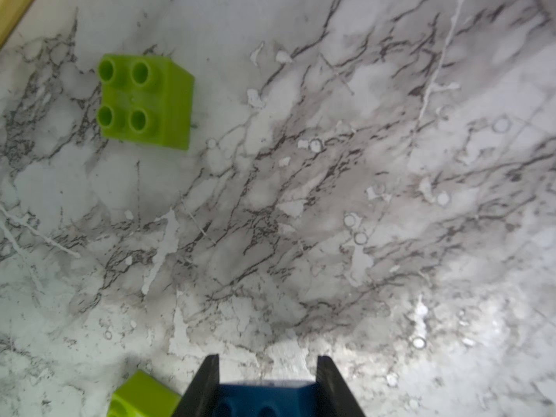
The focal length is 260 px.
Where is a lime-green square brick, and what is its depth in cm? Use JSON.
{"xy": [147, 86], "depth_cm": 9.5}
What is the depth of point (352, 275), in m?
0.107
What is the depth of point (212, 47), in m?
0.108
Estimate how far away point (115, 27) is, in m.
0.118
